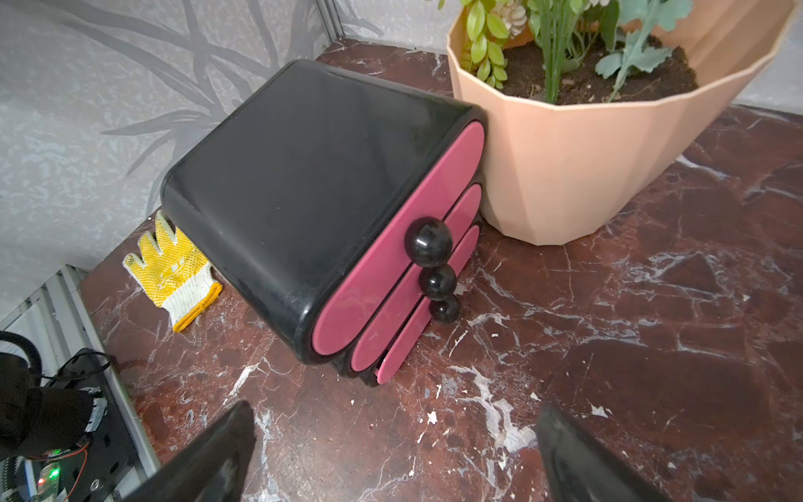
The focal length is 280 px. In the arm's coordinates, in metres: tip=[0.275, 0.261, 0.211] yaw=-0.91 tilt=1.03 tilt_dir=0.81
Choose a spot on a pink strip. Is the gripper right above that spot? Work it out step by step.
Pink strip: pixel (364, 290)
Going straight down, the gripper lands at: (447, 430)
Gap right in the image ~ -0.029 m
Gap up in the image ~ 0.065 m
Image right, in the arm's axes = (cos(yaw), sin(yaw)) = (cos(-0.91), sin(-0.91)) = (0.614, -0.790)
Image up, in the arm's axes = (-sin(yaw), cos(yaw)) = (0.790, 0.614)
Move = gap right * image right + gap up * image up = -0.029 * (0.614, -0.790) + 0.065 * (0.790, 0.614) = (0.034, 0.063) m
New position = tip + move = (0.275, 0.261) + (0.034, 0.063) = (0.309, 0.324) m
Length of the move = sqrt(0.034**2 + 0.063**2) = 0.072 m
Lined up (within 0.02 m)? 0.072 >= 0.02, so no
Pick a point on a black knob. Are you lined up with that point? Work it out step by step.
Black knob: pixel (428, 237)
Going straight down, the gripper lands at: (447, 430)
Gap right in the image ~ 0.011 m (measured parallel to the ground, though from here the point appears left of the landing spot)
Gap up in the image ~ 0.092 m
Image right, in the arm's axes = (cos(yaw), sin(yaw)) = (cos(-0.91), sin(-0.91)) = (0.614, -0.790)
Image up, in the arm's axes = (-sin(yaw), cos(yaw)) = (0.790, 0.614)
Move = gap right * image right + gap up * image up = 0.011 * (0.614, -0.790) + 0.092 * (0.790, 0.614) = (0.079, 0.048) m
New position = tip + move = (0.275, 0.261) + (0.079, 0.048) = (0.354, 0.309) m
Length of the move = sqrt(0.079**2 + 0.048**2) = 0.092 m
Lined up (within 0.02 m)? 0.092 >= 0.02, so no
